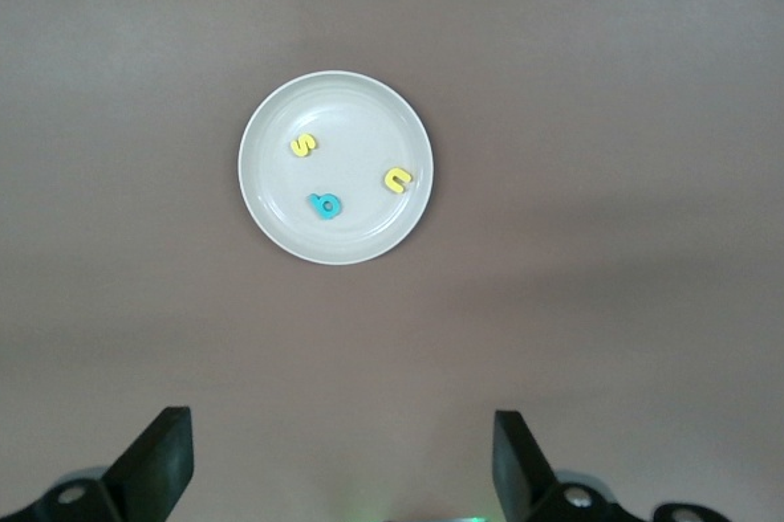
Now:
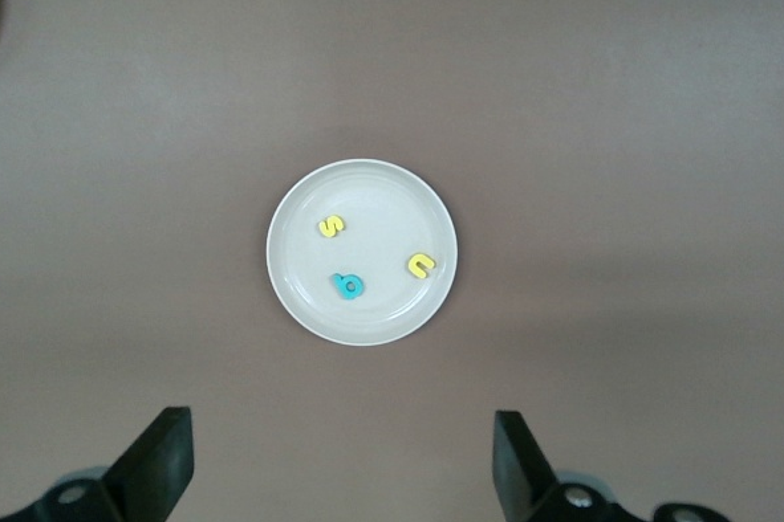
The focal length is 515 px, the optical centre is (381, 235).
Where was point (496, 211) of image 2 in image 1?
[472, 119]
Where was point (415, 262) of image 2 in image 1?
[392, 177]
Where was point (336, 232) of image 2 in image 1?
[308, 151]
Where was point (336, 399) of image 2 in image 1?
[322, 320]
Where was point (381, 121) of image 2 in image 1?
[347, 30]
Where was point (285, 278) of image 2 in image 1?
[261, 202]
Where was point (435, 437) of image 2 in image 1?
[423, 351]
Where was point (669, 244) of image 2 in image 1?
[650, 143]
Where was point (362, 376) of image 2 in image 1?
[347, 296]
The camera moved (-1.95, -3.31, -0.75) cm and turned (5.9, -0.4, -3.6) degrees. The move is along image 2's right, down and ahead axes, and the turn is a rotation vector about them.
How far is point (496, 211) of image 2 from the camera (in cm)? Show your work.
In image 1: (472, 119)
Lens distortion: small
Without the rotation = (472, 119) rotated by (-5.9, 0.4, 3.6) degrees = (479, 179)
Shift in y = 179 - 211 = -32 px
Pixels from centre = 179 - 235 = -56 px
Depth = (focal length × move down - pixels from centre × move ahead) / shift = (515 × (-3.31) - (-56) × (-0.75)) / (-32) = (-1704.65 - 42) / (-32) = -1746.65 / (-32) = 54.6 cm
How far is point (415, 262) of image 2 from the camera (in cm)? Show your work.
In image 1: (392, 177)
Lens distortion: small
Without the rotation = (392, 177) rotated by (-5.9, 0.4, 3.6) degrees = (397, 231)
Shift in y = 231 - 262 = -31 px
Pixels from centre = 231 - 235 = -4 px
Depth = (focal length × move down - pixels from centre × move ahead) / shift = (515 × (-3.31) - (-4) × (-0.75)) / (-31) = (-1704.65 - 3) / (-31) = -1707.65 / (-31) = 55.1 cm
